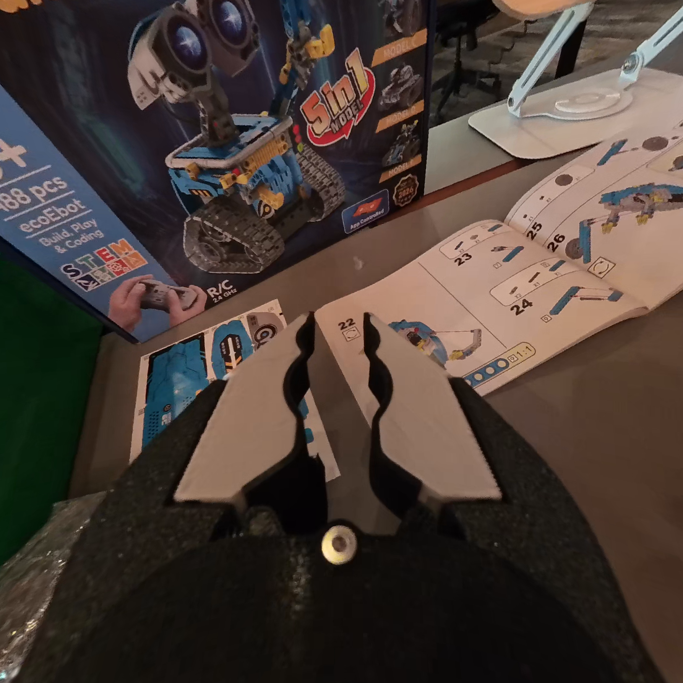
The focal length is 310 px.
the depth at the blue sticker sheet near <176, 375>? Round it. Spell it out. twenty-five centimetres
i need the depth for the grey table near <572, 474>
Round it. Spell it out. fifteen centimetres
Depth to the dark blue robot kit box near <215, 137>, please. Round it. Spell it out. twenty centimetres
For the surface at <445, 469> and the open instruction booklet near <493, 280>, whose distance to the camera is larger? the open instruction booklet near <493, 280>
The dark blue robot kit box near <215, 137> and the grey table near <572, 474>: distance? Round it. Spell it out. twenty-eight centimetres
Which is nearest the camera out of the surface at <503, 382> and the surface at <96, 364>? the surface at <503, 382>
